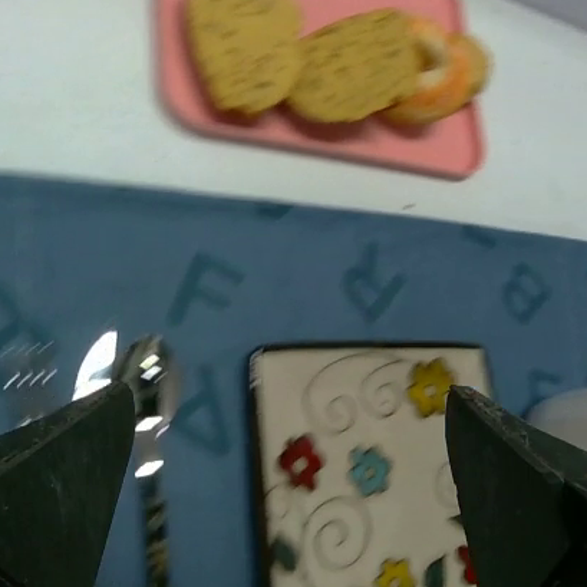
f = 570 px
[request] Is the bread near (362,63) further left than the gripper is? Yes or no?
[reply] No.
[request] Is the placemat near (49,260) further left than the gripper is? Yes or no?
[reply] Yes.
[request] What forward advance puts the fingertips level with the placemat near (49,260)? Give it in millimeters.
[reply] Approximately 167 millimeters.
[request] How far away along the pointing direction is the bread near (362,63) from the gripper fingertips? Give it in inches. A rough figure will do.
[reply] Approximately 14 inches.
